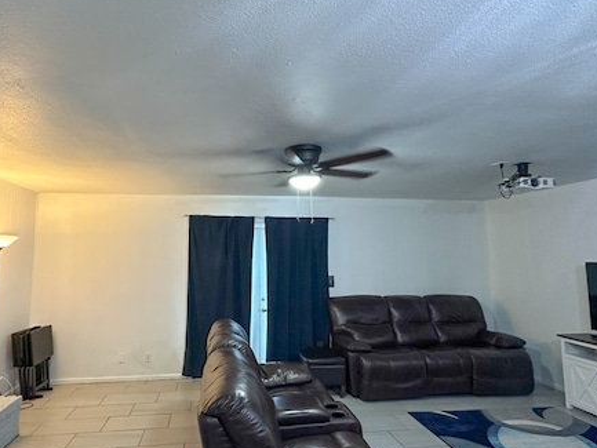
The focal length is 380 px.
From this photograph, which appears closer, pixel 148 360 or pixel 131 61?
pixel 131 61

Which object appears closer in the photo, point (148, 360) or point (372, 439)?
point (372, 439)

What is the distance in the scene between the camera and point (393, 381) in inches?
167

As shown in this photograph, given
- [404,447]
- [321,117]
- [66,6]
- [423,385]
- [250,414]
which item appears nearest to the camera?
[66,6]

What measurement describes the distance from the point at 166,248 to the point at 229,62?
370 cm

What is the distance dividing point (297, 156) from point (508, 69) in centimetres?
137

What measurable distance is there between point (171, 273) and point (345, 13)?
164 inches

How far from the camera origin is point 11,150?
8.60ft

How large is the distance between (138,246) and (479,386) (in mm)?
4270

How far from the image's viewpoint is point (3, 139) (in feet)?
7.79

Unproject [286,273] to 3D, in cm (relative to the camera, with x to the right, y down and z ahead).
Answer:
(-19, 65, 502)

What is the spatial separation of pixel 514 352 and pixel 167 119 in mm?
4450

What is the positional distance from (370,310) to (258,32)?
13.8 feet

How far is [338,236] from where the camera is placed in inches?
212

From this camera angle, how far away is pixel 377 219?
5.54 meters

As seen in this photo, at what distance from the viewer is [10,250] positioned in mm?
3754

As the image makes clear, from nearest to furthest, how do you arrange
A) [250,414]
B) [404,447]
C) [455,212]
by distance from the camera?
1. [250,414]
2. [404,447]
3. [455,212]

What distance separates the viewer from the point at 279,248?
504 centimetres

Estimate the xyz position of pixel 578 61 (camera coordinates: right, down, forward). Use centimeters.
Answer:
(113, -67, 173)

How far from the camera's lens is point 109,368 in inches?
177

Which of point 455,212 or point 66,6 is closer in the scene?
point 66,6

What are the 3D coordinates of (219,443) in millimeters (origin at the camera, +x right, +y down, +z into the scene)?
(-303, 828, 1420)

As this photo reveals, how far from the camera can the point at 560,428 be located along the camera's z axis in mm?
3700
